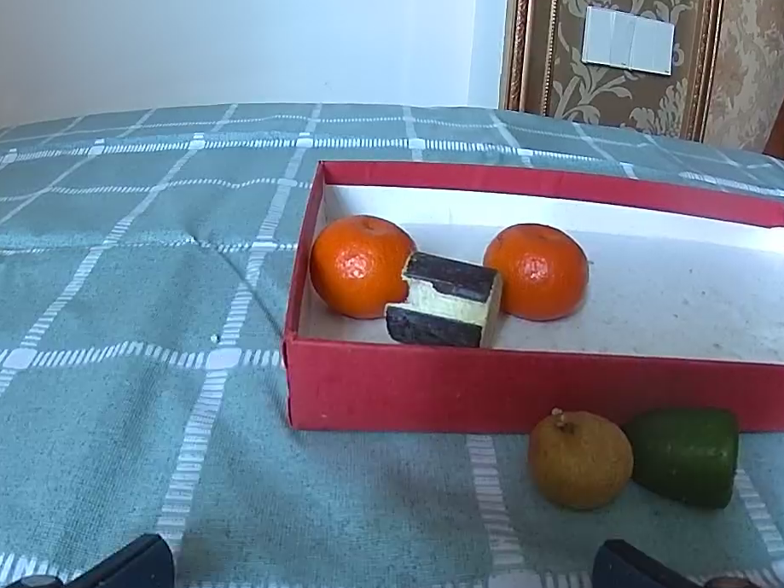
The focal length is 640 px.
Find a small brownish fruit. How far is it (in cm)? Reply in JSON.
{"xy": [579, 452], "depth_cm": 16.9}
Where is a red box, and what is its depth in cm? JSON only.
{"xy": [702, 279], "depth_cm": 31.5}
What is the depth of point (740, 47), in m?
0.921
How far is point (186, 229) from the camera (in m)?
0.331
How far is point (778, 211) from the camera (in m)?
0.348
